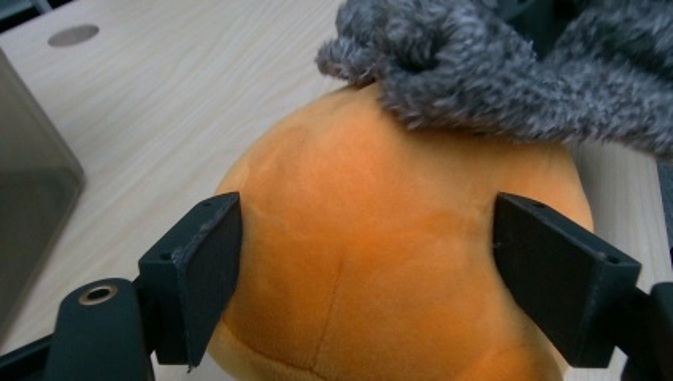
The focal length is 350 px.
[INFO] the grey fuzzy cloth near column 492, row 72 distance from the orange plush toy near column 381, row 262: 2.0 inches
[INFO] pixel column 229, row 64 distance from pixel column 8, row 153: 7.1 inches
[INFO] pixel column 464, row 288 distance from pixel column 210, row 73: 11.3 inches
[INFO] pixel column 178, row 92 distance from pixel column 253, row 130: 3.4 inches
